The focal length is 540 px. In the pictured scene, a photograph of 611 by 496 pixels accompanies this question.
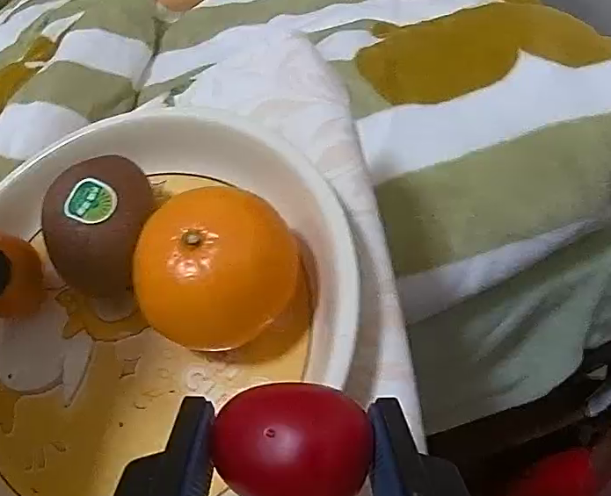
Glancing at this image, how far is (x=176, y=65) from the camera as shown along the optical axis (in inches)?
24.74

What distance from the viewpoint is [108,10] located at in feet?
2.06

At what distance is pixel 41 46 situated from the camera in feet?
2.19

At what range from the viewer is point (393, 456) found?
0.306ft

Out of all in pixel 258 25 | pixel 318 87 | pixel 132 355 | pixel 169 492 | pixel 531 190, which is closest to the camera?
pixel 169 492

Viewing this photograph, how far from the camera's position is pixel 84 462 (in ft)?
0.61

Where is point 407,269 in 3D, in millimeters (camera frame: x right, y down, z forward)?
(75, 15, 392)

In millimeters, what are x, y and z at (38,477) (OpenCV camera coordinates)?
(-108, 92, 185)

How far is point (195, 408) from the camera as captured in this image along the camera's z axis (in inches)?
4.34

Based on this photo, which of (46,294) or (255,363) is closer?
(255,363)

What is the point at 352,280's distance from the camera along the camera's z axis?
175 mm

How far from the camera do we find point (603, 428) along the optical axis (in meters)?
0.63

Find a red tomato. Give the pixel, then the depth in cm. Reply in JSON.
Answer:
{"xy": [289, 449], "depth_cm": 10.3}

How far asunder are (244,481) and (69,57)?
23.94 inches

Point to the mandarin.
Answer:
(20, 278)

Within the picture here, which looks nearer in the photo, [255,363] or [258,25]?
[255,363]

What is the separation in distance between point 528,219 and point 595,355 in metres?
0.31

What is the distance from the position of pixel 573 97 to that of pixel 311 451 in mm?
359

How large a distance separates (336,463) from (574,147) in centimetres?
34.0
